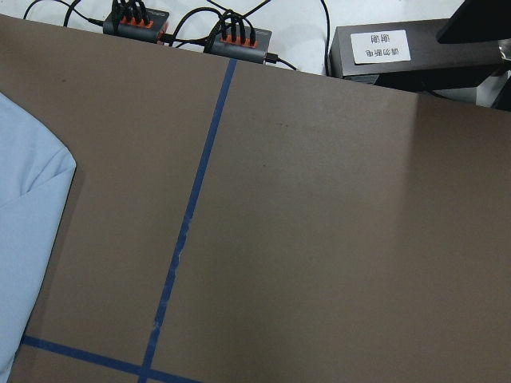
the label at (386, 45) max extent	78mm
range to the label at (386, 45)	531mm
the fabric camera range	473mm
